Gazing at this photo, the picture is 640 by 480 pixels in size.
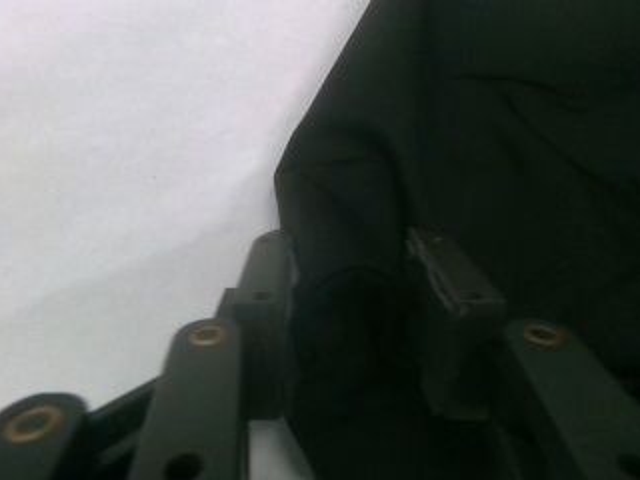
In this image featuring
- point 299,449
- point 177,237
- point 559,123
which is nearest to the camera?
point 299,449

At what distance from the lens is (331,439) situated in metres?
0.086

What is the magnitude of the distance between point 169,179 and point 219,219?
0.017 m

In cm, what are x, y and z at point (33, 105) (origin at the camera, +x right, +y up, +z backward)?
(-7.5, 3.5, -11.0)

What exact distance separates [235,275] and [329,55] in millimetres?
70

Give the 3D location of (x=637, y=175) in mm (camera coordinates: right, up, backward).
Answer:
(104, 21, -144)

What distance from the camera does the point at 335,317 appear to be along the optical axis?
93 millimetres

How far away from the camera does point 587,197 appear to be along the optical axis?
134mm

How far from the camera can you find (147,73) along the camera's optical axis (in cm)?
12.0

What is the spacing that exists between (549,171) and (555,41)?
0.198 ft

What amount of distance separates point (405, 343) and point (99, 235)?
7.7cm

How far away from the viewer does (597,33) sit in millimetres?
167

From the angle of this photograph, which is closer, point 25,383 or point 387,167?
point 25,383

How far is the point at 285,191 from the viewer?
0.339 feet

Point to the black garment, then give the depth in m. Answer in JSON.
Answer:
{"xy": [535, 151], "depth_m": 0.136}

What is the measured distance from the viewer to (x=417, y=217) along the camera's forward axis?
4.34 inches

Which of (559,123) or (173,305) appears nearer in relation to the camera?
(173,305)

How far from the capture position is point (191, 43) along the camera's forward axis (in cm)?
12.6
